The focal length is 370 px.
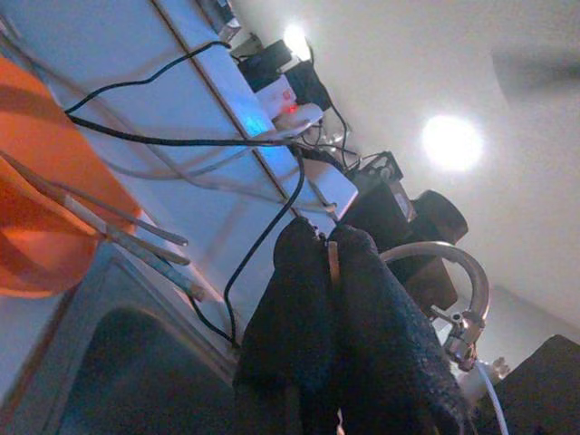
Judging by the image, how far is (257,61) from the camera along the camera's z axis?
0.503 meters

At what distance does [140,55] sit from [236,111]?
0.122 m

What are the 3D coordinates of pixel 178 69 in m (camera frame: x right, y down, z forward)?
(-0.135, -0.177, 0.428)

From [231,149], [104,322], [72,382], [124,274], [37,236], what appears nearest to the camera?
[72,382]

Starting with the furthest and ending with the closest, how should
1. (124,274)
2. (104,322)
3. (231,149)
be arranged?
(231,149) > (124,274) > (104,322)

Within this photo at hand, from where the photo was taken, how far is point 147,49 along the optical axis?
408mm

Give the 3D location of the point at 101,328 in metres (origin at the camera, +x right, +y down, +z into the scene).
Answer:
(-0.164, 0.093, 0.311)

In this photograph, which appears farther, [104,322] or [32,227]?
[104,322]

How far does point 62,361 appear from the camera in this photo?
23.1 cm

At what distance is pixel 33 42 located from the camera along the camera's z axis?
371mm

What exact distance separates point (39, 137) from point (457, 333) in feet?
1.449

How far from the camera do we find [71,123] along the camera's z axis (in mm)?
347

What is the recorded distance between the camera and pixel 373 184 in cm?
69.4

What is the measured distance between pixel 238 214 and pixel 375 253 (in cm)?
43.6

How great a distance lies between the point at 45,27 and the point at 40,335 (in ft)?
1.049

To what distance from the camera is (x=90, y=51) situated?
15.23 inches

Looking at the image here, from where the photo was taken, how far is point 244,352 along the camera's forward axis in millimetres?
64

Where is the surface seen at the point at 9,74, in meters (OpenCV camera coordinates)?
(-0.234, -0.119, 0.298)

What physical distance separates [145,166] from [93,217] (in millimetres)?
213

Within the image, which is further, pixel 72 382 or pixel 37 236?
pixel 37 236

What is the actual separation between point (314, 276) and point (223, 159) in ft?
1.390

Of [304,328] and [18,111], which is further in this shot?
[18,111]

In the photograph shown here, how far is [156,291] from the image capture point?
439 mm
